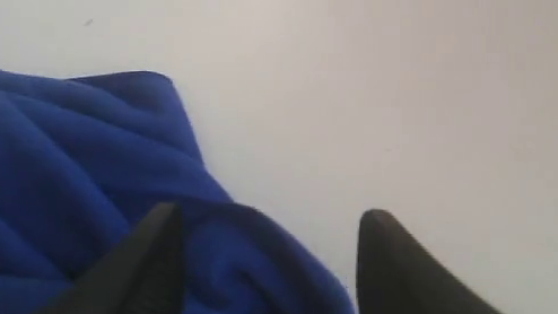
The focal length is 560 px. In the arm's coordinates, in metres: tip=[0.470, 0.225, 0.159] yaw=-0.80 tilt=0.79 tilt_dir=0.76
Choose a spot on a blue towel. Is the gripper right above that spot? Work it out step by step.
Blue towel: at (36, 171)
Going straight down, the gripper lands at: (260, 299)
Gap right in the picture ≈ -0.094 m
Gap up in the picture ≈ 0.048 m
Picture right, in the arm's axes = (cos(yaw), sin(yaw)) = (cos(-0.80), sin(-0.80)) = (0.697, -0.717)
Picture up, in the arm's axes = (-sin(yaw), cos(yaw)) = (0.717, 0.697)
Move = gap right · picture right + gap up · picture up = -0.094 · (0.697, -0.717) + 0.048 · (0.717, 0.697) = (-0.031, 0.101) m
New position = tip + move = (0.470, 0.225) + (-0.031, 0.101) = (0.439, 0.326) m
Length of the move = √((-0.031)² + 0.101²) = 0.106 m
Lined up (within 0.02 m)? 0.106 ≥ 0.02, so no
